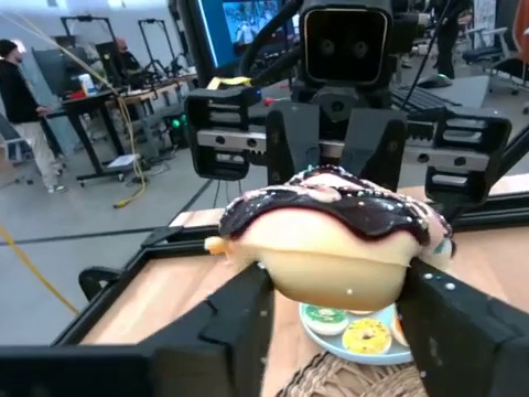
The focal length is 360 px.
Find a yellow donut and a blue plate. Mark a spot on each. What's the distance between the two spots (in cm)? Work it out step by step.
Yellow donut: at (367, 338), depth ~ 35.0 cm
Blue plate: at (399, 356), depth ~ 32.8 cm
Difference across the image ~ 2.7 cm
Depth difference = 35.0 - 32.8 = 2.2 cm
Distance = sqrt(difference across the image**2 + depth difference**2) = sqrt(2.7**2 + 2.2**2) = 3.5 cm
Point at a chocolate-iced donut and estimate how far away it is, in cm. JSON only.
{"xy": [335, 232], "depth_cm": 9.0}
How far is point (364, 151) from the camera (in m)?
0.178
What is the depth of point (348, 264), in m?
0.089
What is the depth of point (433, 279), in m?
0.084
